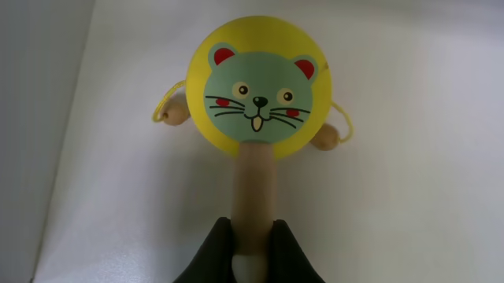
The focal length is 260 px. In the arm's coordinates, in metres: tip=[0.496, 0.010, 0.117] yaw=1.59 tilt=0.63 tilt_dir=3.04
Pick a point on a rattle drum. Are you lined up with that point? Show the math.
Rattle drum: at (257, 86)
Where the gripper would land if it went straight down: (251, 223)
Offset right in the picture ≈ -0.001 m
Offset up in the picture ≈ 0.047 m
Picture right, in the arm's axes = (cos(yaw), sin(yaw)) = (cos(1.59), sin(1.59)) = (-0.019, 1.000)
Picture up, in the arm's axes = (-sin(yaw), cos(yaw)) = (-1.000, -0.019)
Move = offset right * picture right + offset up * picture up = -0.001 * (-0.019, 1.000) + 0.047 * (-1.000, -0.019) = (-0.047, -0.002) m
New position = tip + move = (0.496, 0.010) + (-0.047, -0.002) = (0.449, 0.008) m
Distance to move = sqrt((-0.047)^2 + (-0.002)^2) = 0.047 m
Lined up (within 0.02 m)? 0.047 >= 0.02, so no
